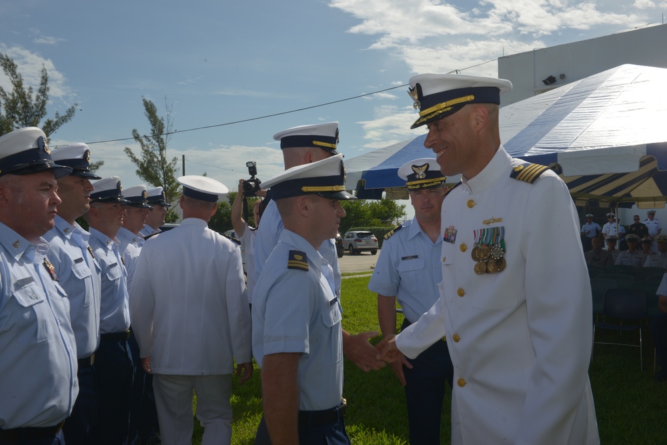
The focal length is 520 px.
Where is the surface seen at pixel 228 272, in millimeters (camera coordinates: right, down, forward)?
(-841, 400, 4160)

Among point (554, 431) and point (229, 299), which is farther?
point (229, 299)

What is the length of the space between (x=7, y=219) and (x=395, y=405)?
436cm

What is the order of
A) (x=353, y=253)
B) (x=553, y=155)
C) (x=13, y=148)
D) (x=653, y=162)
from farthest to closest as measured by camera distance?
(x=353, y=253) → (x=653, y=162) → (x=553, y=155) → (x=13, y=148)

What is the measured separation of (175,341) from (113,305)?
0.62 m

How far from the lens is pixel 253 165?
19.4 ft

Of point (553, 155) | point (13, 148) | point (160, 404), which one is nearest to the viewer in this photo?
point (13, 148)

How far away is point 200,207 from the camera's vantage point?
4324 millimetres

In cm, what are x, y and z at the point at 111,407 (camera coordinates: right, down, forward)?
(-173, 144, 406)

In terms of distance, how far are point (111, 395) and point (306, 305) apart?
2.68 m

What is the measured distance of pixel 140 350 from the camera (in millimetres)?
4254

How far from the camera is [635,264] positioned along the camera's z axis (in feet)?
38.5

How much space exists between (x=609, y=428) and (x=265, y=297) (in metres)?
4.37

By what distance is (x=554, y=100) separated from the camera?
7574 millimetres

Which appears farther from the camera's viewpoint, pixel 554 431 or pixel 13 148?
pixel 13 148

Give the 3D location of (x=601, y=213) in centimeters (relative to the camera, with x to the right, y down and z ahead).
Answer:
(1346, -47, 2606)

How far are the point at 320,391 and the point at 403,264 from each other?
1.85 metres

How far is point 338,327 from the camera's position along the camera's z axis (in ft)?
7.85

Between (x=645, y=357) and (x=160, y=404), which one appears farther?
(x=645, y=357)

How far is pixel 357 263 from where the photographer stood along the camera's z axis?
25.4 metres

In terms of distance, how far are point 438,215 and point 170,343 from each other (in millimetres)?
2275

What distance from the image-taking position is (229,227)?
37938 millimetres

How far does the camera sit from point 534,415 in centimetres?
173
